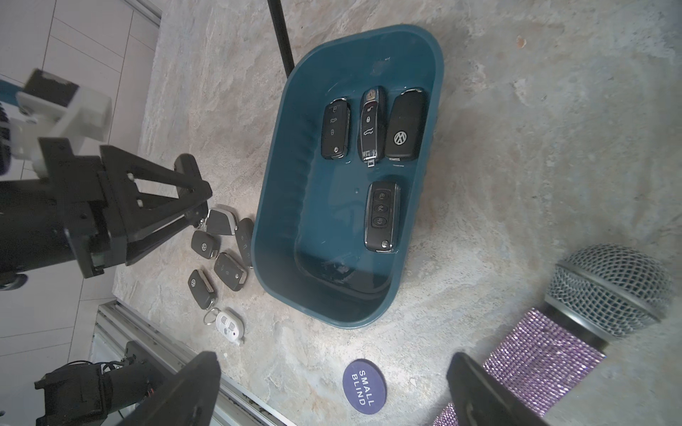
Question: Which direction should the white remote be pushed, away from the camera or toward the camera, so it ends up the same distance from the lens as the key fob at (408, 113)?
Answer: toward the camera

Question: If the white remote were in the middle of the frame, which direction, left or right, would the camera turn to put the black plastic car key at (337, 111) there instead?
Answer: right

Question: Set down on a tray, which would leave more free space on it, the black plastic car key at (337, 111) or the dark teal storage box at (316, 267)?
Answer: the black plastic car key

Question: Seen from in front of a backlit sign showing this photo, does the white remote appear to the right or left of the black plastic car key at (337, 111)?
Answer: left

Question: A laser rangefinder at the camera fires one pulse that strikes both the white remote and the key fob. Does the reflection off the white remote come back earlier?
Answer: no

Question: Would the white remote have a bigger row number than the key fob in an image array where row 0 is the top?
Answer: yes

